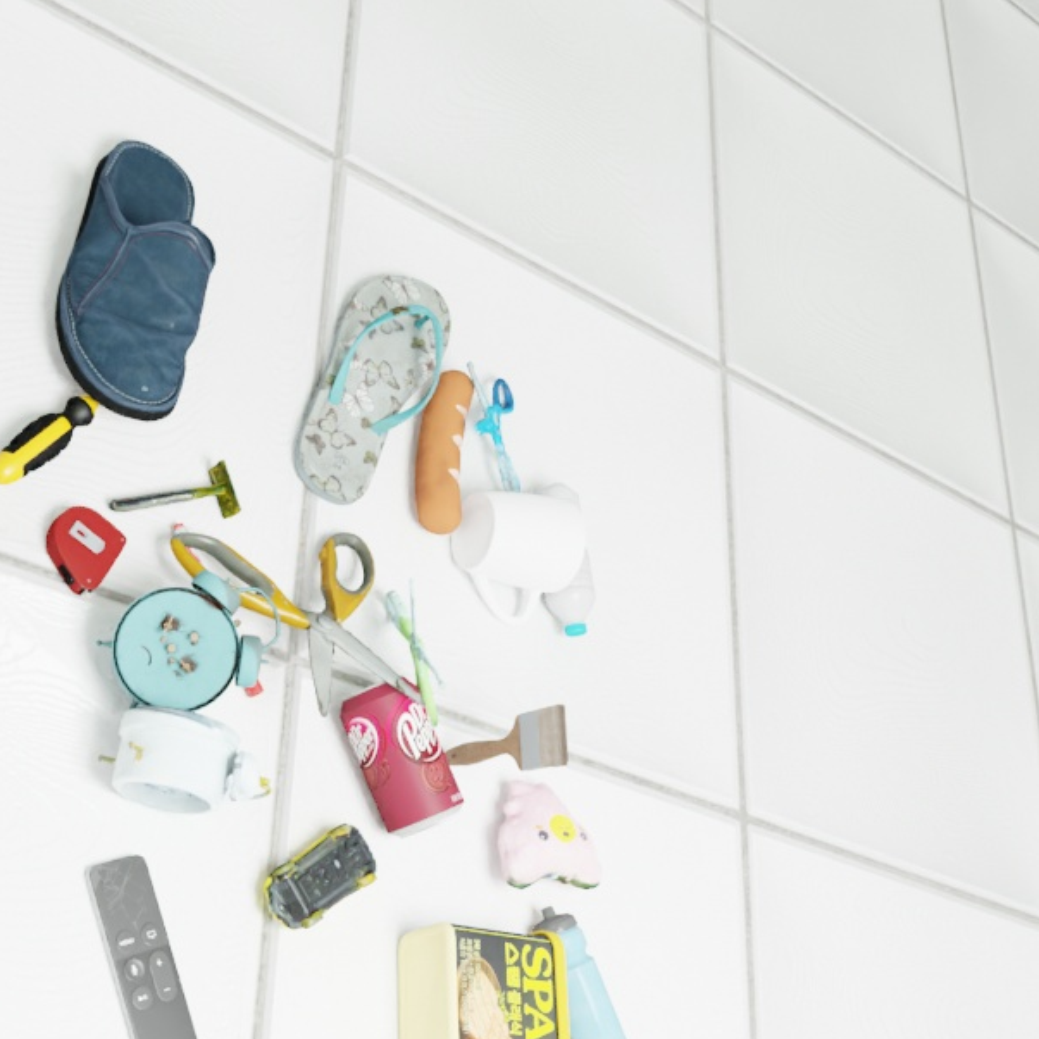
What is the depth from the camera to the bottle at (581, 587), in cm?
139.4
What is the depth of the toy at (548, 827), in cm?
126.7
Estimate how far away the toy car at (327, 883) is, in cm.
114.1
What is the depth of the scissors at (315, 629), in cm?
119.4
